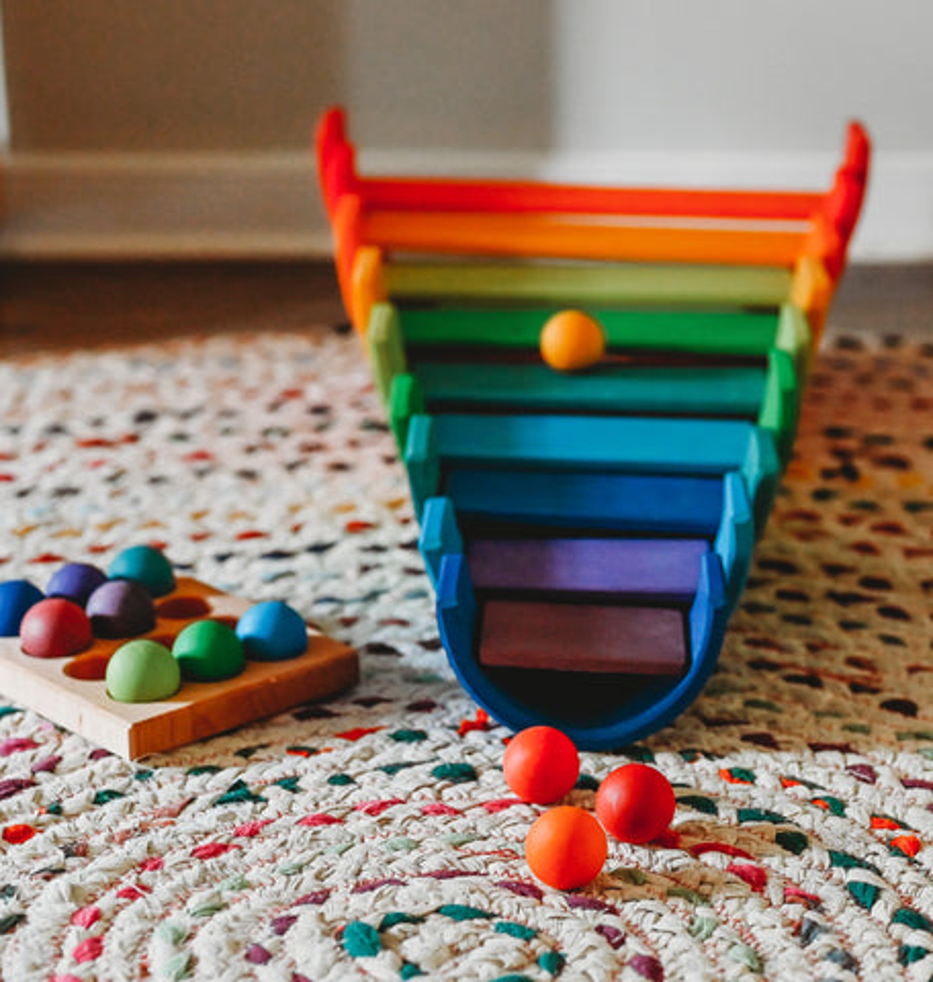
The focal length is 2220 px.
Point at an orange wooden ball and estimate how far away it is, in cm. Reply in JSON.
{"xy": [565, 847], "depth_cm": 103.5}
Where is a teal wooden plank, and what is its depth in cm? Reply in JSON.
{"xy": [594, 451], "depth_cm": 132.1}
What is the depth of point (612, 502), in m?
1.28
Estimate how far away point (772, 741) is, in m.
1.18
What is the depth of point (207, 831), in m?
1.09
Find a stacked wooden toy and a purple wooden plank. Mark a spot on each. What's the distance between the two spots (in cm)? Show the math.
Stacked wooden toy: pixel (588, 416), depth ≈ 140.2 cm
Purple wooden plank: pixel (590, 565), depth ≈ 123.1 cm
Offset in the image plane ≈ 8.9 cm
Depth offset = 140.2 - 123.1 = 17.1 cm
Straight-line distance = √(offset in the image plane² + depth offset²) = √(8.9² + 17.1²) = 19.3 cm
